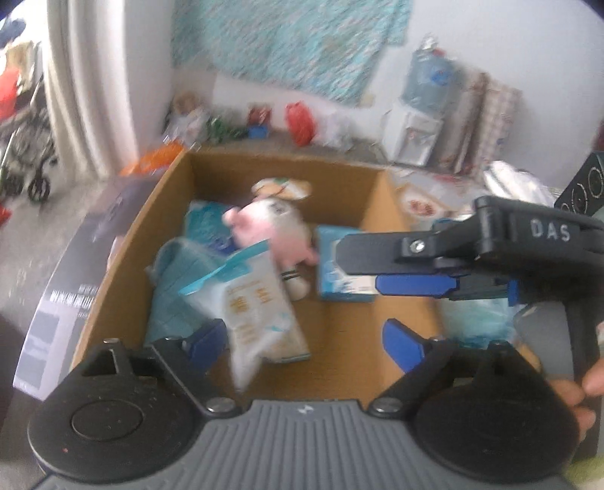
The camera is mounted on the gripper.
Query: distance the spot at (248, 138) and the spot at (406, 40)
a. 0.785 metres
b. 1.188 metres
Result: b.
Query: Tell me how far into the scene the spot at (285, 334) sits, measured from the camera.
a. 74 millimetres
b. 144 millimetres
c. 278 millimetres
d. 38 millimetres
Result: c.
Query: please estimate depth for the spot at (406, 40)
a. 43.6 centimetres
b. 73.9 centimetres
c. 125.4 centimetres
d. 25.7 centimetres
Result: c.
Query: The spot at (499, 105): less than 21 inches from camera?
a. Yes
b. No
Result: b.
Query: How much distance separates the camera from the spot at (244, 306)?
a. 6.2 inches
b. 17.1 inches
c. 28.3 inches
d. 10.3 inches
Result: d.
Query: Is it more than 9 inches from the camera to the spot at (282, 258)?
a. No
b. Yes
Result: b.
